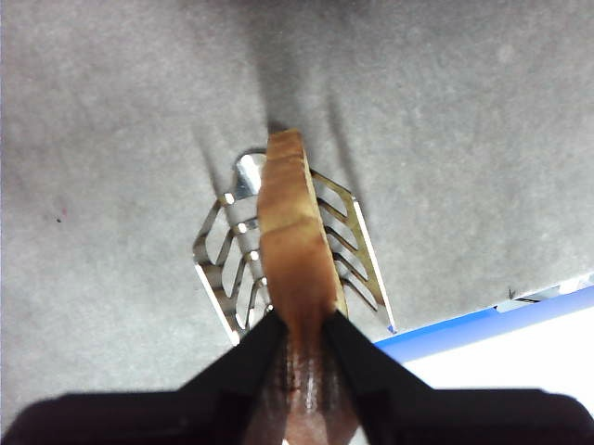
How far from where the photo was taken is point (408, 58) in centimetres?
22.5

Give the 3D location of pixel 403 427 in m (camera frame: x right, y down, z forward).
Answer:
(0.012, 0.025, 0.053)

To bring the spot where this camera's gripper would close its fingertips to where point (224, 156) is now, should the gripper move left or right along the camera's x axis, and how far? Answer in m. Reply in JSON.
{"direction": "left", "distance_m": 0.045}

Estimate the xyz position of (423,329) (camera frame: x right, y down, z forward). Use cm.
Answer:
(8.3, 7.4, 29.2)

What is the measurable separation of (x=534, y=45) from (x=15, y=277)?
31.5 centimetres

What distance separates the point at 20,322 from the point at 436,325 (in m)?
0.26

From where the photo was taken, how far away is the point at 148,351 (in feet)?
0.88

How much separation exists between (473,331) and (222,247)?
0.19 m

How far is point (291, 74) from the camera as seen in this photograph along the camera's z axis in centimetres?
22.0

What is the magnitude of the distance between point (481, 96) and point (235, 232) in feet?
0.52

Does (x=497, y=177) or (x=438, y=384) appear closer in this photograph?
(x=497, y=177)

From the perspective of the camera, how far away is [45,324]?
25.1 cm

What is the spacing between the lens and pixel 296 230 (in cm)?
11.5

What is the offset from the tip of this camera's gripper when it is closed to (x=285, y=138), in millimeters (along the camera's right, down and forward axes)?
(-10, -73, 90)

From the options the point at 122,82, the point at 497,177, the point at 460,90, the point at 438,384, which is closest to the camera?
the point at 122,82

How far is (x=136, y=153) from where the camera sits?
223 mm

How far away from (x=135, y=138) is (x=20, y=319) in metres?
0.13

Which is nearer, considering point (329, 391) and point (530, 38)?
point (329, 391)

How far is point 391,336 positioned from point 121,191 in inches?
7.70

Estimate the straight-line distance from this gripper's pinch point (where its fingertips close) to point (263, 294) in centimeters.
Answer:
14.4

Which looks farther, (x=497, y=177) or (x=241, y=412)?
(x=497, y=177)

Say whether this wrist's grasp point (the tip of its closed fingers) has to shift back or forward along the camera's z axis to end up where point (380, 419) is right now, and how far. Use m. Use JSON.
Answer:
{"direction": "back", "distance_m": 0.057}

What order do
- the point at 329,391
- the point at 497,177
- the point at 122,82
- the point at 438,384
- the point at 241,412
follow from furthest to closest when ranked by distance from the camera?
the point at 438,384 > the point at 497,177 > the point at 122,82 > the point at 329,391 > the point at 241,412

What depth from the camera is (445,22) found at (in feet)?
0.72

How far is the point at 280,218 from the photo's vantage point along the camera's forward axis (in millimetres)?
120

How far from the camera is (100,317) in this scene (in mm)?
255

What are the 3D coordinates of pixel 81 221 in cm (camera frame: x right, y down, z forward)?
(-12.2, -0.1, 23.2)
